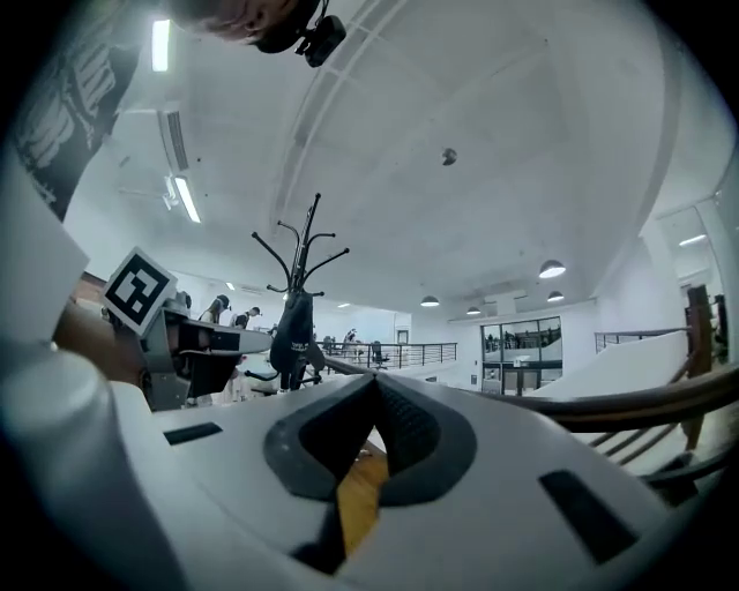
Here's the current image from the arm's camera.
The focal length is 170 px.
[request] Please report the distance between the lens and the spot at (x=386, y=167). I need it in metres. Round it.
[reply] 2.4 m
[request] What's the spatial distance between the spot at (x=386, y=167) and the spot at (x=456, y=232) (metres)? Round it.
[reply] 2.0 m
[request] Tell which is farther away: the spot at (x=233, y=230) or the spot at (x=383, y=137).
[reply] the spot at (x=233, y=230)
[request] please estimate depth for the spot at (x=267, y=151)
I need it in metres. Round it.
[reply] 1.9 m
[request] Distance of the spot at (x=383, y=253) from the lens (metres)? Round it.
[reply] 4.4 m
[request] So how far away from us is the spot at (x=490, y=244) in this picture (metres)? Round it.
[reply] 3.5 m
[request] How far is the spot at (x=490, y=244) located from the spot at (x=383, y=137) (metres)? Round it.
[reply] 3.2 m
